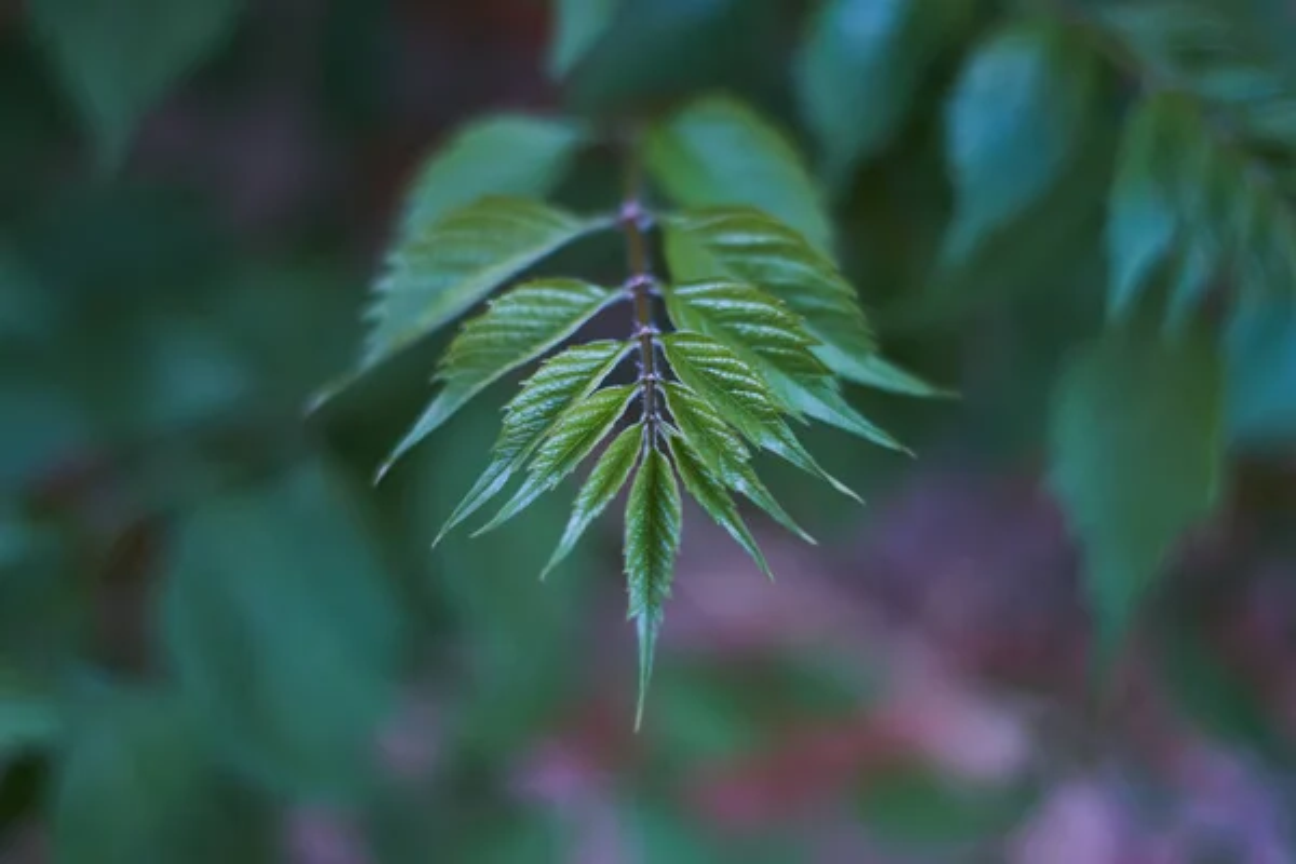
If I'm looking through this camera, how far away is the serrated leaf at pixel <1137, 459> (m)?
0.409 meters
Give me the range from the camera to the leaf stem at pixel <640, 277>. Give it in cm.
31.8 centimeters
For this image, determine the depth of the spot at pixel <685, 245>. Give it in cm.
33.4 centimeters
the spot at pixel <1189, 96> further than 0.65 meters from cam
No
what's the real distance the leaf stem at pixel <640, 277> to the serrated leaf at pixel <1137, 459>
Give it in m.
0.144 meters
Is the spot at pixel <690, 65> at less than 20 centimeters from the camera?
No
